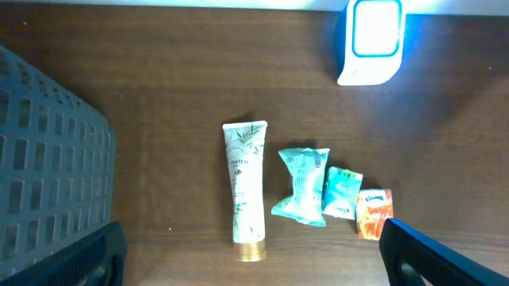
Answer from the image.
After a forward step of 40 centimetres, would the gripper's fingertips sit short of the gold cap at (250, 251)?
1) Yes
2) No
Answer: 2
Judging by the camera view, is the teal pouch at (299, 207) within 20 centimetres of the gripper's fingertips, straight-line?
1) Yes
2) No
Answer: 2
Is the teal pouch down or up from the gold cap at (250, 251) as it appears in the image?
1) up
2) down
Answer: 1
